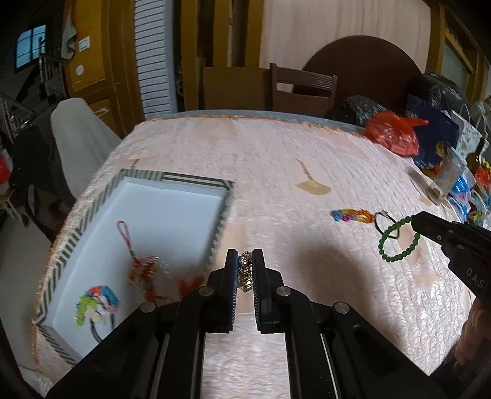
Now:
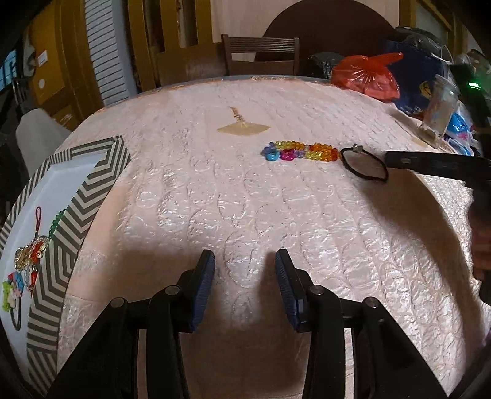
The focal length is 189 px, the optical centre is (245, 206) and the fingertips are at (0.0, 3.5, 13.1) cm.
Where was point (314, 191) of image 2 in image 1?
[360, 245]
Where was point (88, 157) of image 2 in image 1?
[187, 186]
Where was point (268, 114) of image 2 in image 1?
[327, 173]
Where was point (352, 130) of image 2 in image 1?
[381, 194]
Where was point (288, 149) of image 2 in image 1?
[347, 213]
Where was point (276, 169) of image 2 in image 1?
[340, 227]
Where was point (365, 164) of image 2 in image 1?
[387, 225]
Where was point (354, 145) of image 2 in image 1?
[382, 210]
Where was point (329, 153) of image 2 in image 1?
[368, 217]
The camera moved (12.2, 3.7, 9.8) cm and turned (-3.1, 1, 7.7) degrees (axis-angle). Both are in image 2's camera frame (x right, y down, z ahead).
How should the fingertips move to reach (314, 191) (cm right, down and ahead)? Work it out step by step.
Same point in image 1: (360, 245)
Lens distortion: too large to triangulate
Depth by eye ≈ 16.8 cm
Right of the camera ≈ 6.4 cm
Down from the camera ≈ -1.4 cm
Offset = (right, down, depth) - fingertips = (6.4, -1.4, 16.8) - (0.0, 3.5, 13.1) = (6.4, -4.9, 3.7) cm
If I closed now, would that point be between the fingertips? no
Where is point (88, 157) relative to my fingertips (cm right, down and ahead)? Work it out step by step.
Same point in image 1: (187, 186)
Lens distortion: too large to triangulate
Depth by eye ≈ 20.0 cm
Right of the camera ≈ -23.2 cm
Down from the camera ≈ -7.2 cm
Offset = (right, down, depth) - fingertips = (-23.2, -7.2, 20.0) - (0.0, 3.5, 13.1) = (-23.2, -10.7, 6.9) cm
If I closed now, would that point be between the fingertips? no
